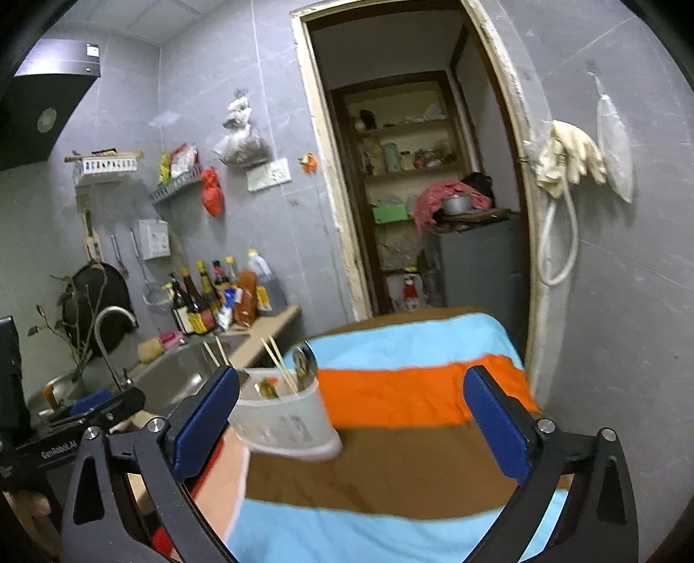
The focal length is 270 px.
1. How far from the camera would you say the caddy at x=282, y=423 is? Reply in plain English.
Roughly 0.31 meters.
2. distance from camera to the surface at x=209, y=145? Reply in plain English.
0.89 meters.
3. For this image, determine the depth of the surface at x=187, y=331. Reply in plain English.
It's about 0.91 meters away.
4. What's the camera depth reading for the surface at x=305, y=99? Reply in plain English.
Maybe 0.79 meters.
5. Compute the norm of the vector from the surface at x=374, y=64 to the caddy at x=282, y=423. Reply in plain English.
2.41 meters
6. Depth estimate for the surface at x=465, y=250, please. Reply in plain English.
I'd say 1.18 meters.
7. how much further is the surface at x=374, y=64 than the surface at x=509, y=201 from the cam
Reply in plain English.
That's about 0.32 meters.
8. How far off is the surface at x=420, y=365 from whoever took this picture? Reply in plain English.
Maybe 0.50 meters.
